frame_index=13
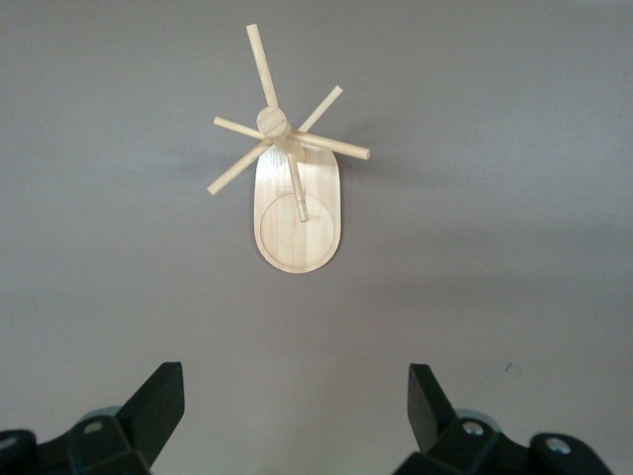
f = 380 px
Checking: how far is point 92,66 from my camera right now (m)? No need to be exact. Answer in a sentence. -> From the lens, point 92,66 is about 0.59 metres away.
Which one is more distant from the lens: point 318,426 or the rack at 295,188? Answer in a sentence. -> Between point 318,426 and the rack at 295,188, the more distant from the lens is point 318,426.
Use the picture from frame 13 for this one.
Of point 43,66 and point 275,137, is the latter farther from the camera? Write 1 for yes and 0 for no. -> 0
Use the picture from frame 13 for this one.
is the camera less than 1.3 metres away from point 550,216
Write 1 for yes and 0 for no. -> 1
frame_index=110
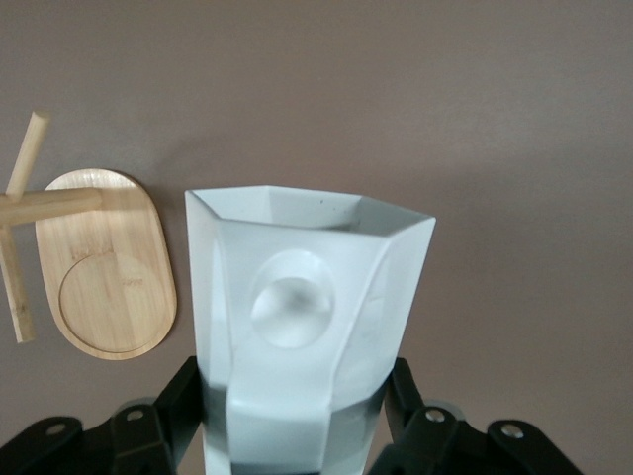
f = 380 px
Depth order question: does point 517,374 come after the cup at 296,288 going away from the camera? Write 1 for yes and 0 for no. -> 1
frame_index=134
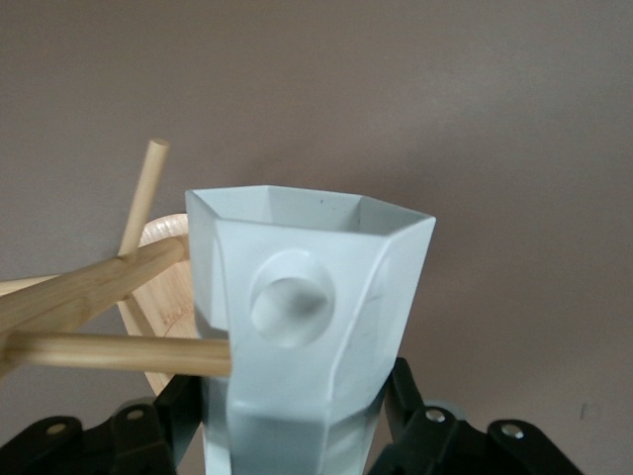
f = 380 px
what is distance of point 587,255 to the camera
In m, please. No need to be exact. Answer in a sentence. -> Point 587,255 has a depth from the camera of 0.43 metres.
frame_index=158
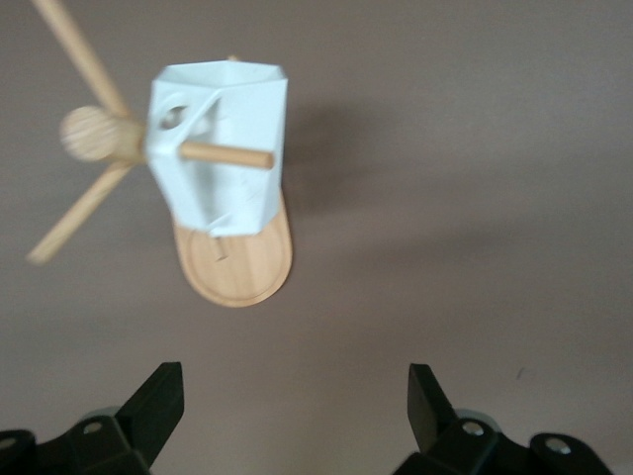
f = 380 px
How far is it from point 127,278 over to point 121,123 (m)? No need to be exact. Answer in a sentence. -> The estimated distance from point 121,123 to point 127,278 is 0.35 metres.
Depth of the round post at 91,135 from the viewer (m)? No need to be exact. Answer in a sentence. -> In camera coordinates, the round post at 91,135 has a depth of 0.18 metres.
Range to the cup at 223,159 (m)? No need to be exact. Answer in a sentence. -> From the viewpoint of this photo, the cup at 223,159 is 0.20 metres away.
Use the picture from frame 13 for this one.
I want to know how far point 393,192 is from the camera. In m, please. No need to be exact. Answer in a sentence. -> The distance from the camera to point 393,192 comes out to 0.61 metres.
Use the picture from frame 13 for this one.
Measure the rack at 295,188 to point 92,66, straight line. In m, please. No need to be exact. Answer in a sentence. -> From the rack at 295,188 to point 92,66 it is 0.42 metres.
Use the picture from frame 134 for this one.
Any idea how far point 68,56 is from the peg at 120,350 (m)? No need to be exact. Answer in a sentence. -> The distance from point 68,56 to the peg at 120,350 is 0.35 metres.
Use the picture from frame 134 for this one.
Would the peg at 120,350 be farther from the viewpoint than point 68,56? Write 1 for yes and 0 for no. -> 0
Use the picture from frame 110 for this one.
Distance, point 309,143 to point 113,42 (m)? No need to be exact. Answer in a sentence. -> As the crow flies, point 309,143 to point 113,42 is 0.23 metres.
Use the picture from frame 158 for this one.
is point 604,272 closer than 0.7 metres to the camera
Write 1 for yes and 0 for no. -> 1
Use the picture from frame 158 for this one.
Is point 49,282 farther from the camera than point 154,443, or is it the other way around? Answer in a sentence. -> Of point 49,282 and point 154,443, the one with the larger depth is point 49,282.
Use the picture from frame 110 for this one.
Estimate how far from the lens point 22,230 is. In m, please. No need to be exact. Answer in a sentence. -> Point 22,230 lies at roughly 0.42 metres from the camera.
